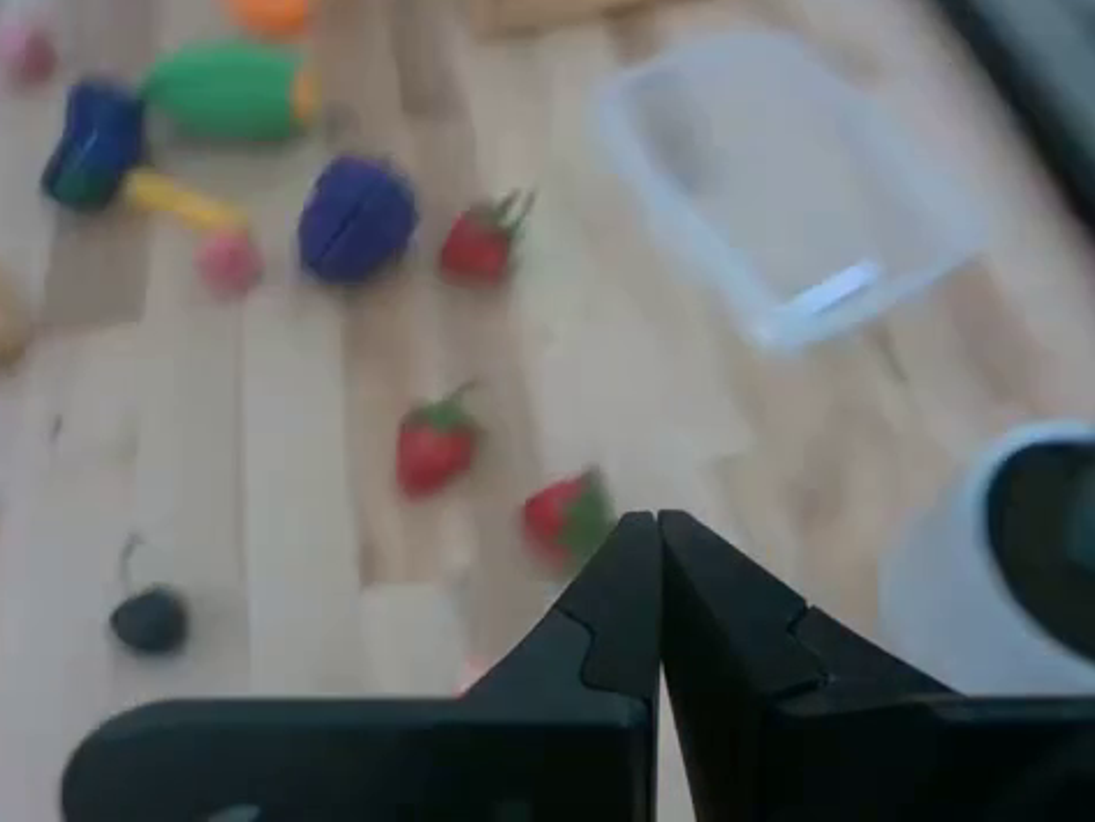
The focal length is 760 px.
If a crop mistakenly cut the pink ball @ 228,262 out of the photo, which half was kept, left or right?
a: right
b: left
a
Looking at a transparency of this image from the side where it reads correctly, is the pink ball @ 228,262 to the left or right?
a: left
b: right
a
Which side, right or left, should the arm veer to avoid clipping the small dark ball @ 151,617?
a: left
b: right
b
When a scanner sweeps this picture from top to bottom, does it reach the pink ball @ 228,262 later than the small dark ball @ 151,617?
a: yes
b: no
b
